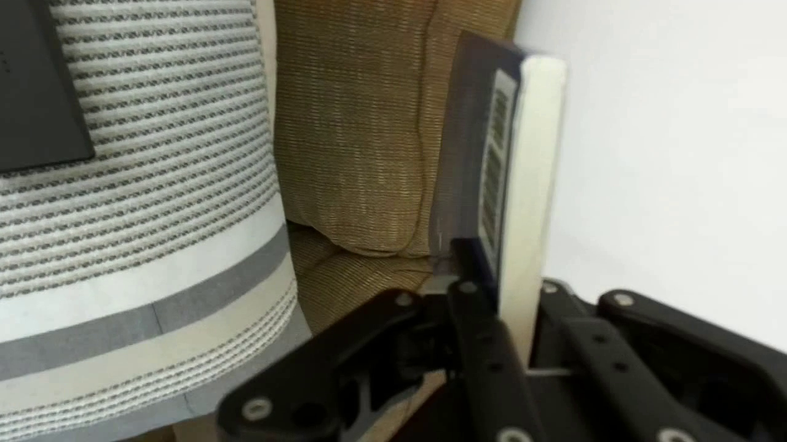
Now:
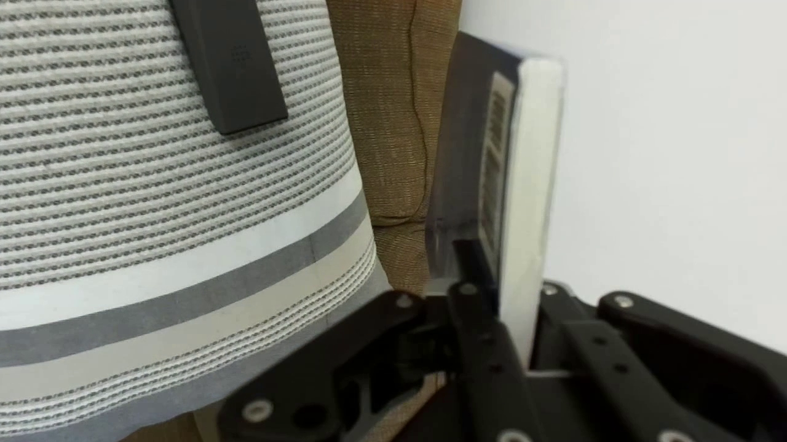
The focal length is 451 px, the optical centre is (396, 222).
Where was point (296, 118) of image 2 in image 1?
[137, 152]
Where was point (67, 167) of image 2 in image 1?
out of view
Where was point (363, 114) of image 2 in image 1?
[349, 127]
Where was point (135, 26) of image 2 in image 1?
out of view
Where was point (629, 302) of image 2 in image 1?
on the gripper
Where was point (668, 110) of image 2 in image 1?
[760, 196]
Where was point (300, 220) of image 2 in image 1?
[136, 284]
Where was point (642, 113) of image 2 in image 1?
[722, 190]
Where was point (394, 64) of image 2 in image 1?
[398, 72]
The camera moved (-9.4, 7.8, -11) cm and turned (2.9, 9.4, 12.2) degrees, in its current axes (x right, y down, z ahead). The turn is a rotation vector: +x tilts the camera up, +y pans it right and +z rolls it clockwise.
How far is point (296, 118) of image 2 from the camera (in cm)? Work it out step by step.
In image 1: (137, 152)
Lens distortion: small
Without the rotation = (137, 152) rotated by (-2.9, -9.4, -12.2) degrees = (21, 239)
Disparity in x = 21 - 296 = -275 px
Pixels from centre = 21 - 396 = -375 px
Depth = (focal length * move right - pixels from centre * move ahead) / disparity = (451 * (-9.4) - (-375) * (-11)) / (-275) = (-4239.4 - 4125) / (-275) = -8364.4 / (-275) = 30.4 cm
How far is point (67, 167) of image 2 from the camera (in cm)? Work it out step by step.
In image 1: out of view, so can't triangulate
Depth ≈ 22.8 cm
